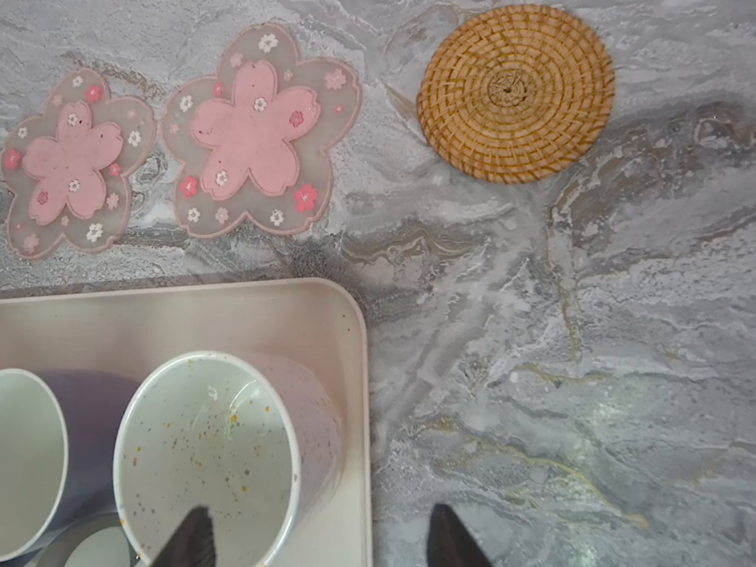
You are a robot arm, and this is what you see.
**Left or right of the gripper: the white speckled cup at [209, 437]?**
Confirmed: left.

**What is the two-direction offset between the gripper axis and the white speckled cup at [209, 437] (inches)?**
The alignment correction needed for the white speckled cup at [209, 437] in the tool frame is 2.4 in to the left and 4.7 in down.

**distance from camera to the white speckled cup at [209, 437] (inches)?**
The white speckled cup at [209, 437] sits about 10.8 in away.

